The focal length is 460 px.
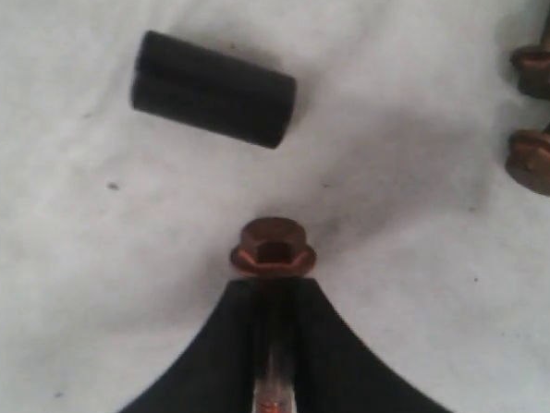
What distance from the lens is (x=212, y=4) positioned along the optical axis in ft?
0.399

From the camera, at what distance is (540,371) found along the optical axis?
169 mm

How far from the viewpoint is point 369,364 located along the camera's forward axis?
7.8 centimetres

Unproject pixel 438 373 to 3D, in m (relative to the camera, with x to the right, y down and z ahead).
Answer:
(0.057, 0.058, 0.164)

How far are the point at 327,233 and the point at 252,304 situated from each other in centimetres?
5.0

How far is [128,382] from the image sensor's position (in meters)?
0.145

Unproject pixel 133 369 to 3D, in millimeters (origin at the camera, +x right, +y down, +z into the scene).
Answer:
(-44, 50, 144)

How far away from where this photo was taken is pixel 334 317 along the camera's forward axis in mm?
95

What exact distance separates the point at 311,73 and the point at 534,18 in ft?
0.237

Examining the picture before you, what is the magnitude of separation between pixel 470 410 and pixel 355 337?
10.9 centimetres

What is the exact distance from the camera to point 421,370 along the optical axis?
0.532 ft

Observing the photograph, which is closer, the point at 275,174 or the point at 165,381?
the point at 165,381

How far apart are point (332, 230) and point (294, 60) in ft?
0.175

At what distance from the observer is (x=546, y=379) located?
170 mm

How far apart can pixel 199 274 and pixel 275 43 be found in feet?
0.237

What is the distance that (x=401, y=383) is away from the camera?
7.3cm

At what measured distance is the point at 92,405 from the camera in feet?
0.476

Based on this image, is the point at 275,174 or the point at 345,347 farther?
the point at 275,174

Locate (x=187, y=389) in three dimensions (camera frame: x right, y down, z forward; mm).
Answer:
(-13, 28, 71)
